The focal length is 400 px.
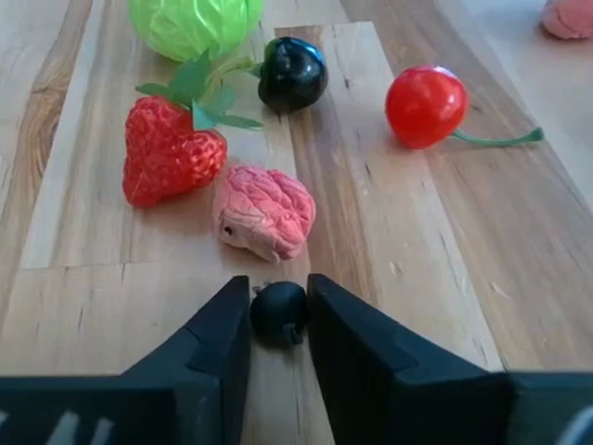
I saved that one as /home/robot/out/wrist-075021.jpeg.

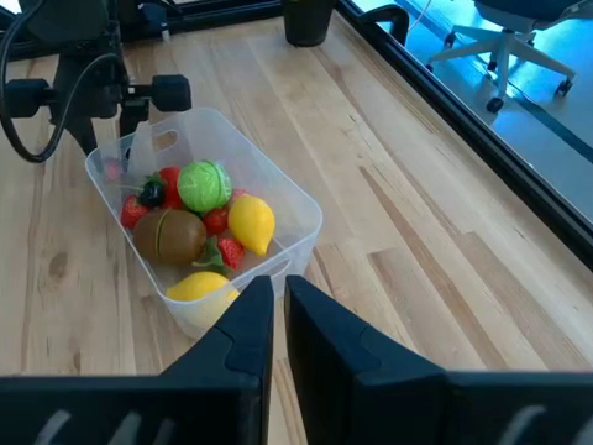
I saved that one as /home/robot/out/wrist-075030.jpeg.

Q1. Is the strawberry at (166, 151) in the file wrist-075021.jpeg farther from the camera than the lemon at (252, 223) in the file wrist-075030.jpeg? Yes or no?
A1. no

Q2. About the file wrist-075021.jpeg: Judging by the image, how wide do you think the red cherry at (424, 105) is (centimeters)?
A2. 2.5 centimeters

